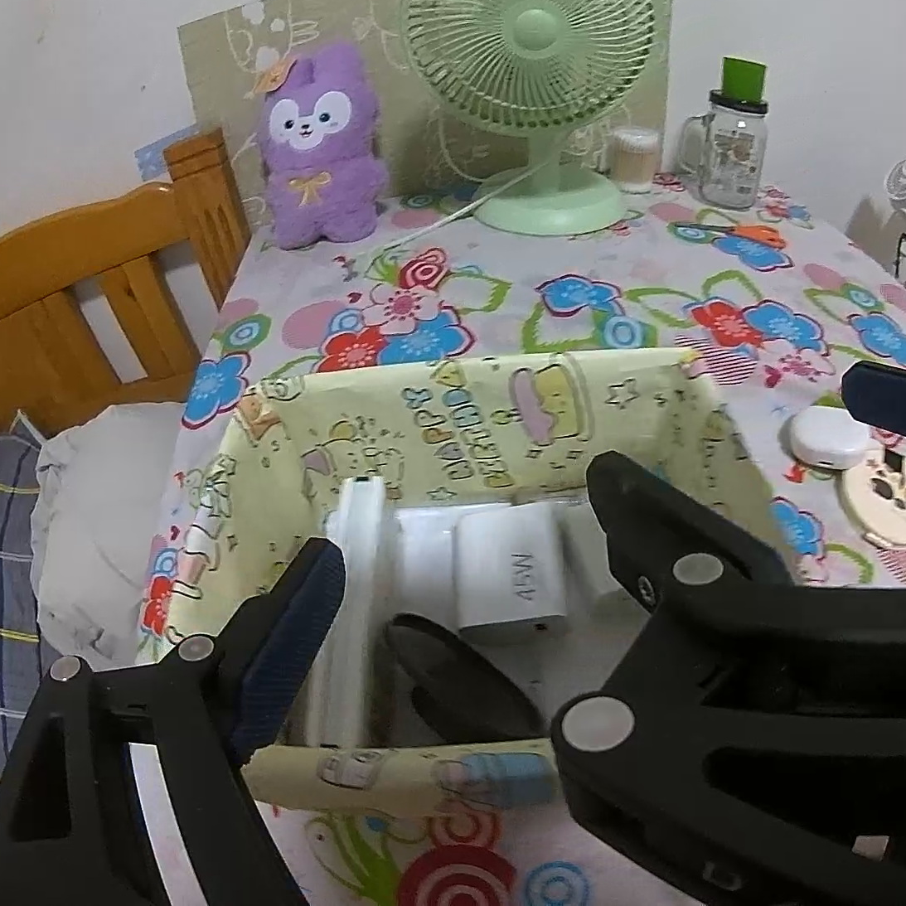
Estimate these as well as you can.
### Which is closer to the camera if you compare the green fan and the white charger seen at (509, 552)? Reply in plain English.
Depth-wise, of the green fan and the white charger seen at (509, 552), the nearer is the white charger.

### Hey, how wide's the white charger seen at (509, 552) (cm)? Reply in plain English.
Width-wise, the white charger seen at (509, 552) comes in at 4.5 centimeters.

